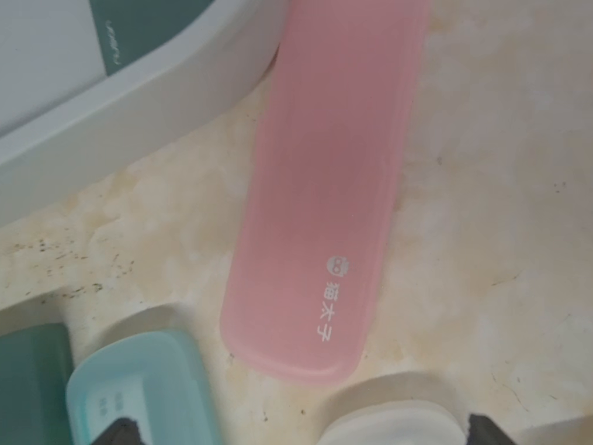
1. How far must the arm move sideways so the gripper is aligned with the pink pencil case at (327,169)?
Probably 11 millimeters right.
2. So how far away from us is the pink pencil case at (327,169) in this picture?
Around 212 millimeters.
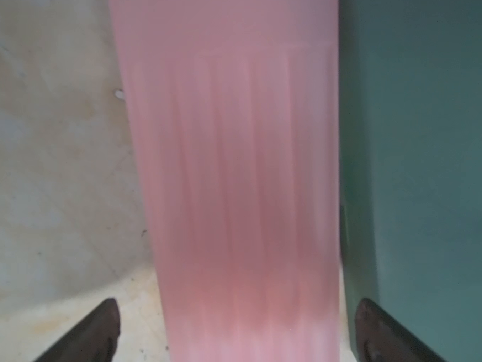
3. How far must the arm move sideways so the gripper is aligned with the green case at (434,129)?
Probably 82 millimeters right.
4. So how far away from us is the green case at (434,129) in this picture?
Around 95 millimeters.
